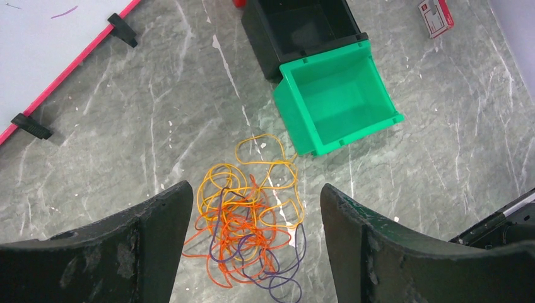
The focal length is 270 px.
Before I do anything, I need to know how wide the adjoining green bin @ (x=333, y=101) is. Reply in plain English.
Approximately 0.164 metres.
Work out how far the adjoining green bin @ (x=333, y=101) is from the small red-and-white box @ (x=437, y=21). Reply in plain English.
Estimated: 0.270 metres.
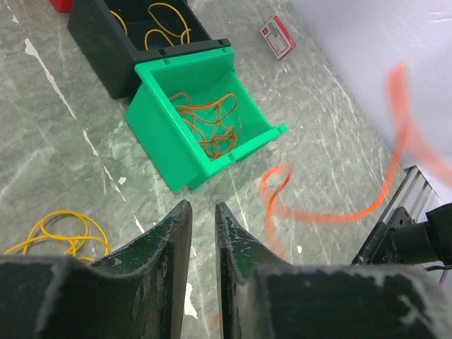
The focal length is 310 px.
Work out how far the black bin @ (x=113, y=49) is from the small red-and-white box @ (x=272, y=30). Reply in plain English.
Estimated: 0.363 metres.
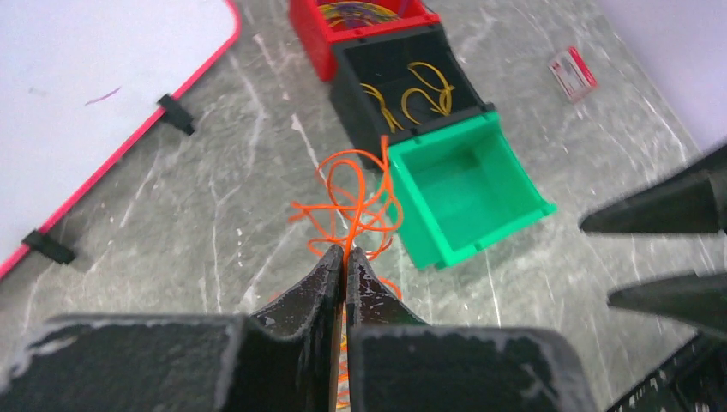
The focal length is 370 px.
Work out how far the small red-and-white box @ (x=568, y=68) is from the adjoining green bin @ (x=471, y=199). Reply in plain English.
Estimated: 0.274 metres.
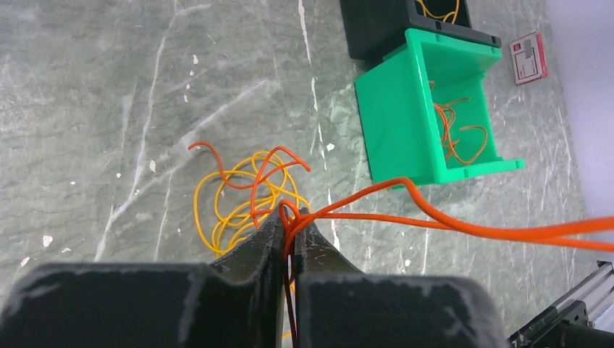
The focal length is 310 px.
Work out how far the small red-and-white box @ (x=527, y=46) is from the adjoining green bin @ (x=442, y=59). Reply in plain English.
Estimated: 0.311 metres.
